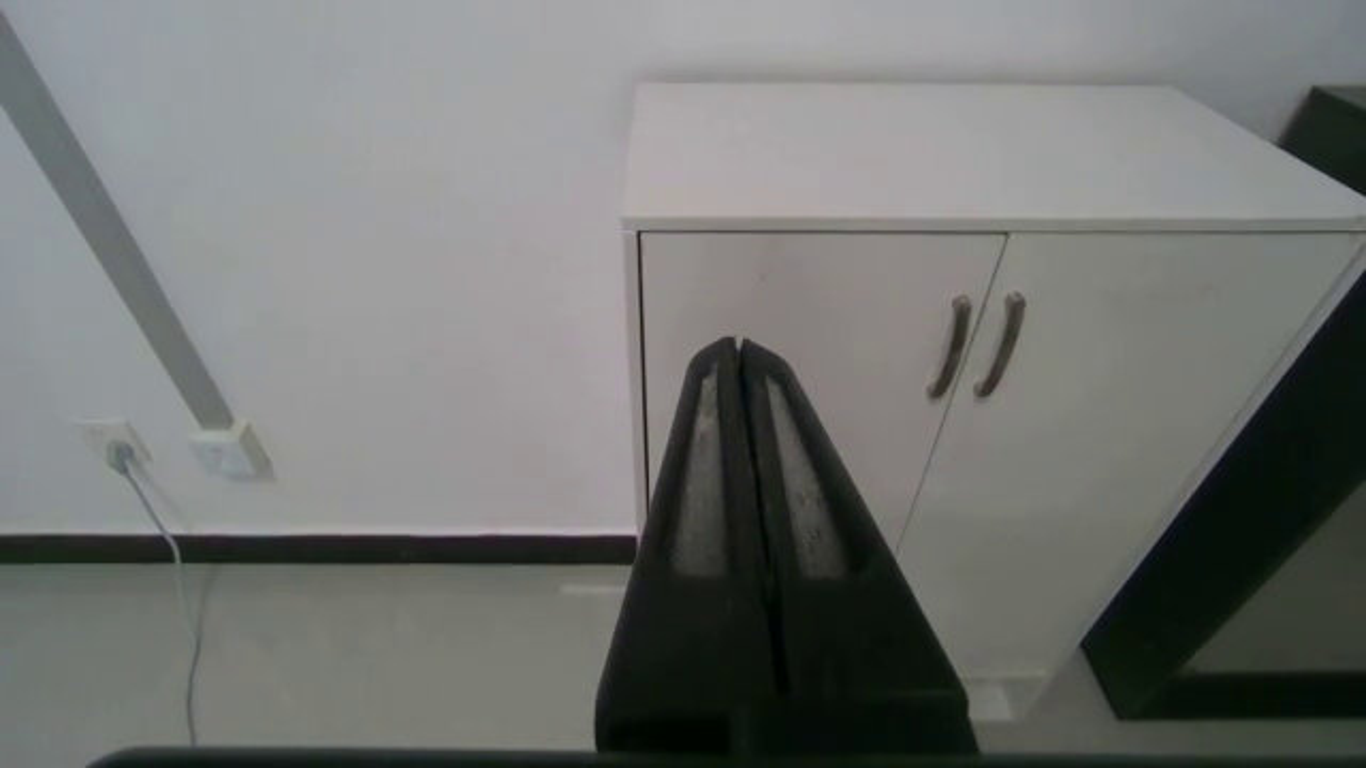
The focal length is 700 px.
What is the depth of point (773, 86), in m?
0.649
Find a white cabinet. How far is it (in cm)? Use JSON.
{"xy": [940, 158], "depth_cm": 51.8}
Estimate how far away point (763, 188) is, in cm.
46.9
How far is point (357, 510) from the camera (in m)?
1.047
